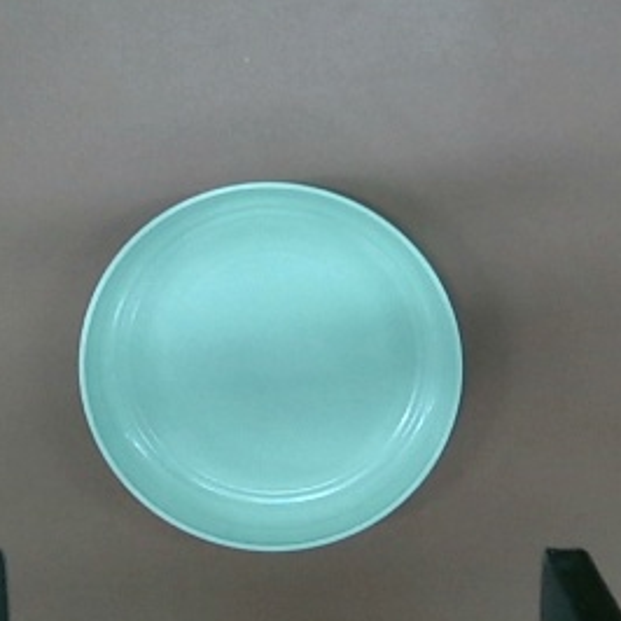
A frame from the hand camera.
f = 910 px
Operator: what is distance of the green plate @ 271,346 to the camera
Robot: The green plate @ 271,346 sits about 48.7 centimeters away.
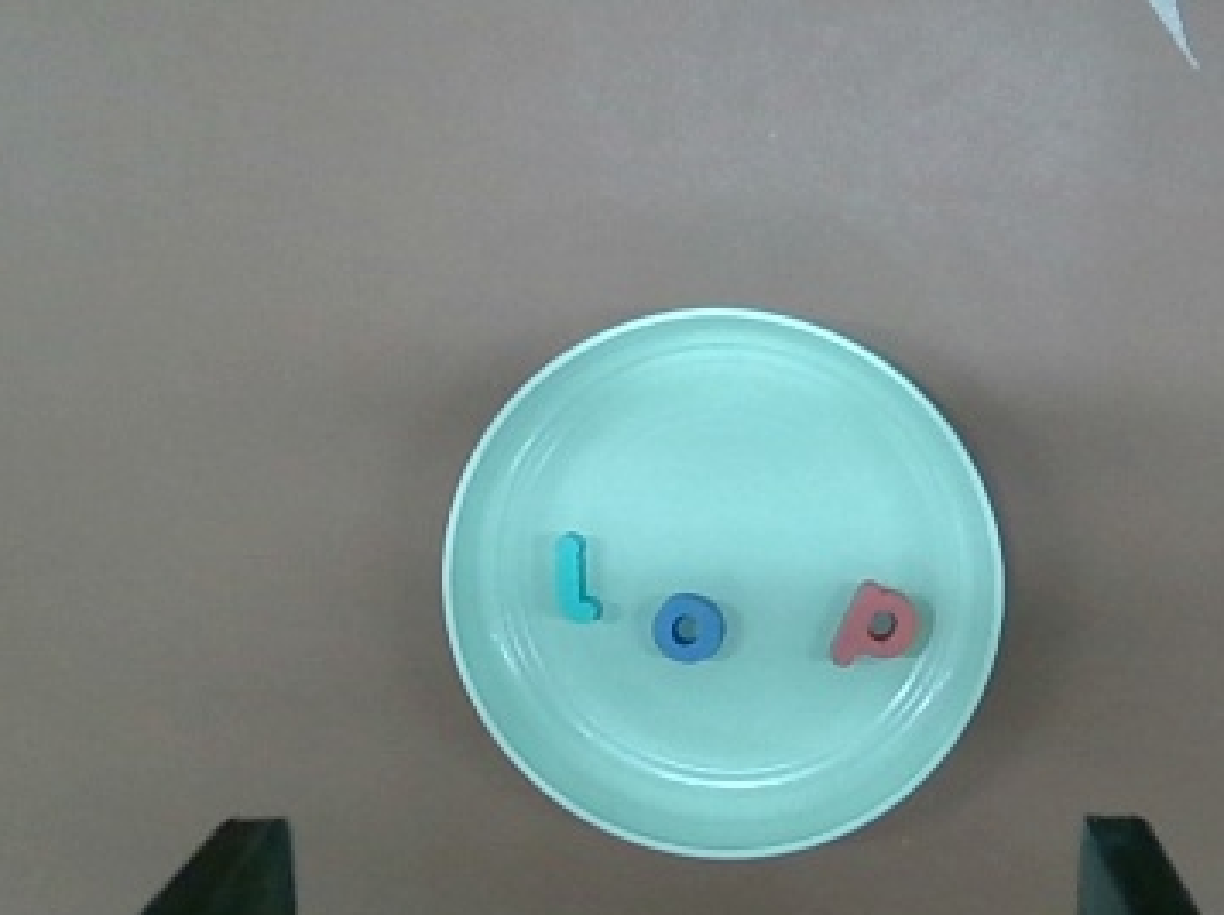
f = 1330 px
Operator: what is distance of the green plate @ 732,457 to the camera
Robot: The green plate @ 732,457 sits about 48.3 centimeters away.
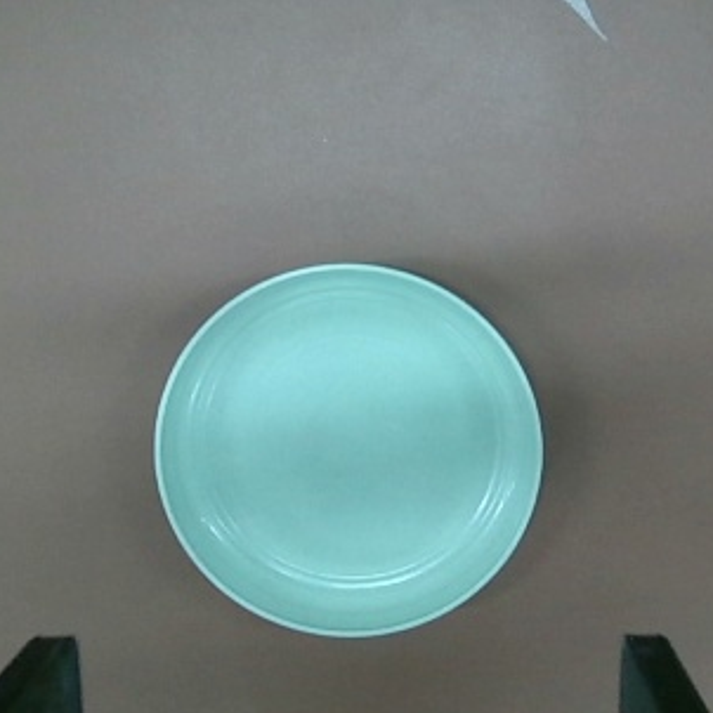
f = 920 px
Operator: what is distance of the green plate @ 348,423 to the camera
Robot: The green plate @ 348,423 sits about 48.6 centimeters away.
